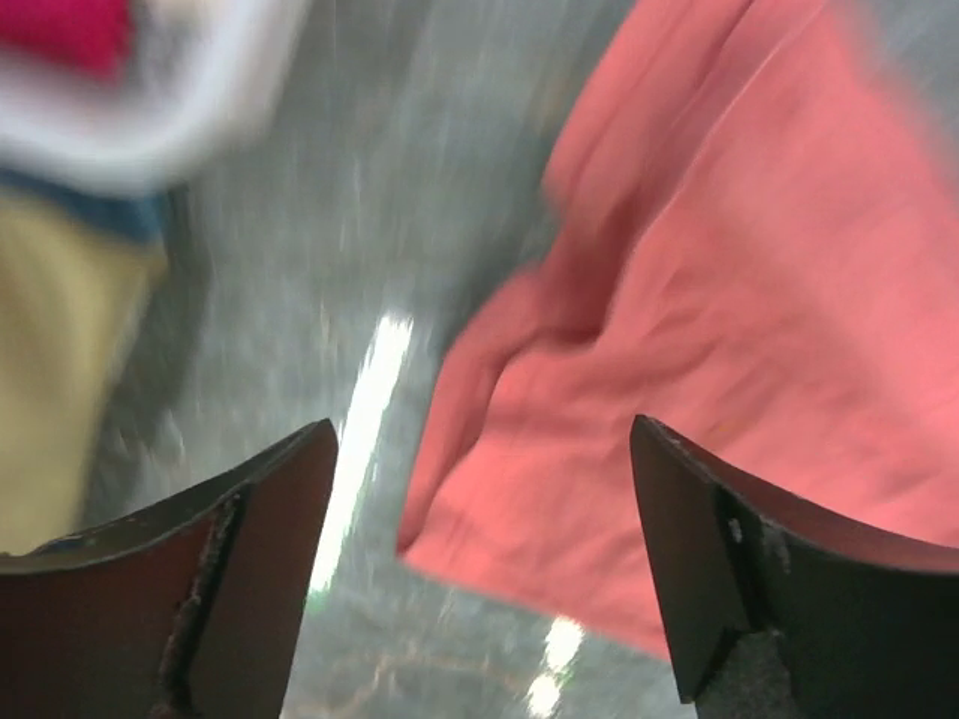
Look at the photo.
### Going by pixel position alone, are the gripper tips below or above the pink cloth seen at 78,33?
below

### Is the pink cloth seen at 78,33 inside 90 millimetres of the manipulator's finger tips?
nope

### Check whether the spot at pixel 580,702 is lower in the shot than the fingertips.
yep

